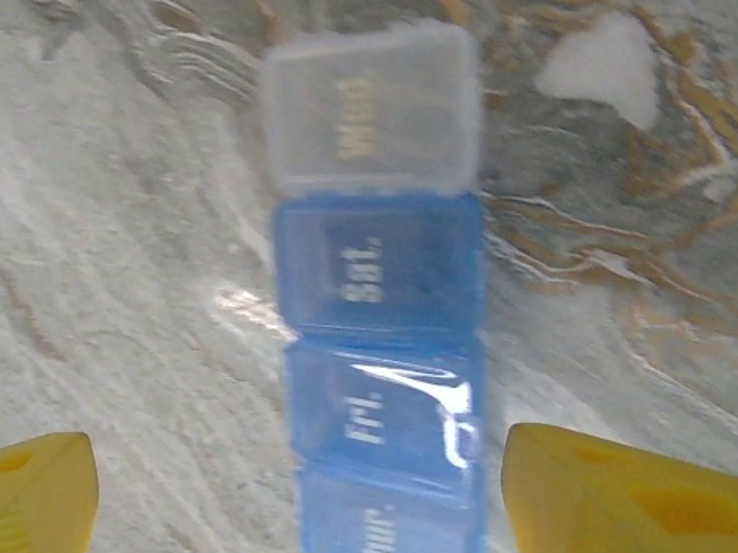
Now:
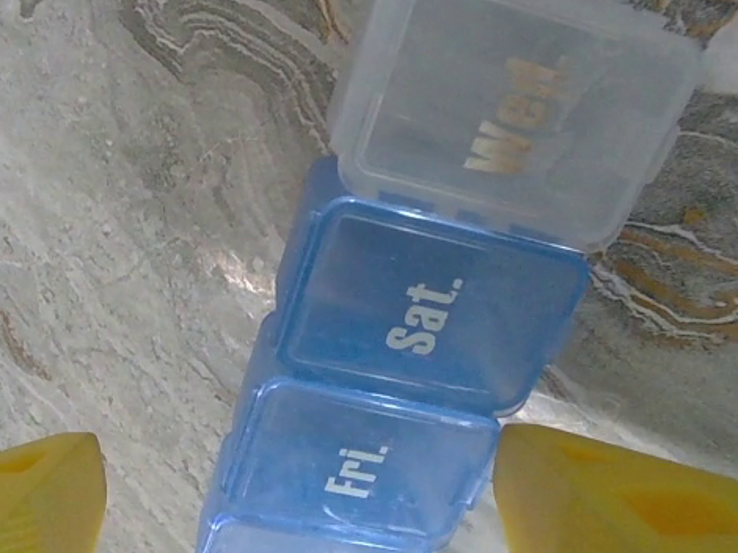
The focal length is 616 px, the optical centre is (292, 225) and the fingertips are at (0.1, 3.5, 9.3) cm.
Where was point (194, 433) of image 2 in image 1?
[186, 398]
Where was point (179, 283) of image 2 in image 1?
[171, 269]
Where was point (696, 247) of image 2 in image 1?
[555, 213]
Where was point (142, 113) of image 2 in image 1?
[139, 132]
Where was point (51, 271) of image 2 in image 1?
[66, 266]
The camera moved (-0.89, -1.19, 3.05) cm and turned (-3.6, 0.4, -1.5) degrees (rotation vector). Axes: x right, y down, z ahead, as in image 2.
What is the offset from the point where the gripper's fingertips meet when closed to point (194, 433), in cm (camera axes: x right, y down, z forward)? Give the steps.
In image 1: (186, 398)
Lens distortion: small
Corrected for the turn = (186, 398) rotated by (3.6, -0.4, 1.5) degrees = (179, 354)
Shift in y = 354 - 433 = -79 px
Pixels from centre = 354 - 225 = 129 px
Depth = (focal length · move down - pixels from centre · move ahead) / shift = (616 · (-1.19) - 129 · 3.05) / (-79) = (-733.04 - 393.45) / (-79) = -1126.49 / (-79) = 14.3 cm
Right of the camera = (x - centre x) · depth / focal length = (194 - 292) · 14.3 / 616 = -2.3 cm
Down from the camera = (y - centre y) · depth / focal length = (433 - 225) · 14.3 / 616 = 4.8 cm
From the fingertips = (right, down, depth) - fingertips = (-2.3, 4.8, 14.3) - (0.1, 3.5, 9.3) = (-2.4, 1.3, 5.0) cm
Would closing now pinch that exact spot? no
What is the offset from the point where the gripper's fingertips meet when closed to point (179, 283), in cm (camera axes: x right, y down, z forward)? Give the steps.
In image 1: (171, 269)
Lens distortion: small
Corrected for the turn = (171, 269) rotated by (3.6, -0.4, 1.5) degrees = (166, 227)
Shift in y = 227 - 283 = -56 px
Pixels from centre = 227 - 225 = 2 px
Depth = (focal length · move down - pixels from centre · move ahead) / shift = (616 · (-1.19) - 2 · 3.05) / (-56) = (-733.04 - 6.1) / (-56) = -739.14 / (-56) = 13.2 cm
Right of the camera = (x - centre x) · depth / focal length = (179 - 292) · 13.2 / 616 = -2.4 cm
Down from the camera = (y - centre y) · depth / focal length = (283 - 225) · 13.2 / 616 = 1.2 cm
From the fingertips = (right, down, depth) - fingertips = (-2.4, 1.2, 13.2) - (0.1, 3.5, 9.3) = (-2.5, -2.3, 3.9) cm
Would closing now pinch that exact spot? no
